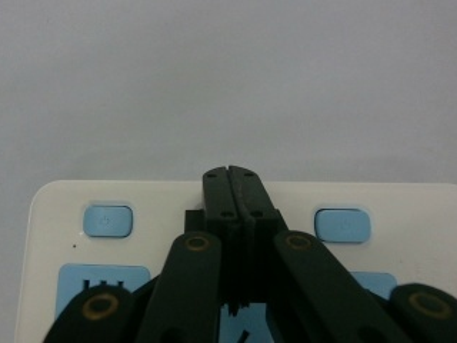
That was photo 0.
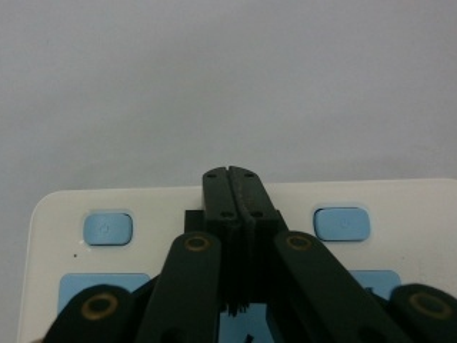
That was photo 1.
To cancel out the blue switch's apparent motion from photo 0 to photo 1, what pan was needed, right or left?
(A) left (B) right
(B) right
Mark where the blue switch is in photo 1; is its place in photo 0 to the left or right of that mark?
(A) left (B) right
(A) left
